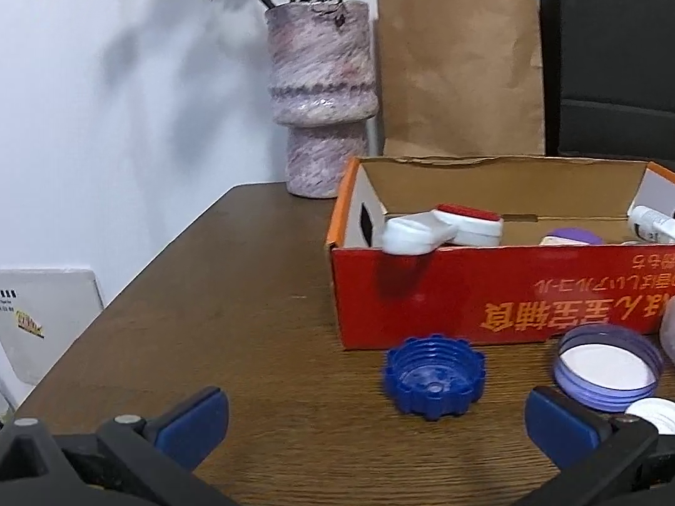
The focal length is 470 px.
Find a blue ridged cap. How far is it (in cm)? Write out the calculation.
Position in the image: (434, 382)
Endpoints: (382, 378), (485, 378)
Apparent span = 485 − 382 = 103 px
True span ≈ 5.3 cm
Distance = focal length × true span / apparent span = 470 × 5.3 / 103 = 24.2 cm
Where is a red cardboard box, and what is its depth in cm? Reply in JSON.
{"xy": [505, 296], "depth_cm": 26.5}
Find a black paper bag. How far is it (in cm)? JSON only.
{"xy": [639, 52], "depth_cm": 44.9}
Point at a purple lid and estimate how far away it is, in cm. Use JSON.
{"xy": [609, 368], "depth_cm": 25.0}
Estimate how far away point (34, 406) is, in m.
0.236
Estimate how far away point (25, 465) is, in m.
0.071
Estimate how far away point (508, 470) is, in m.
0.199
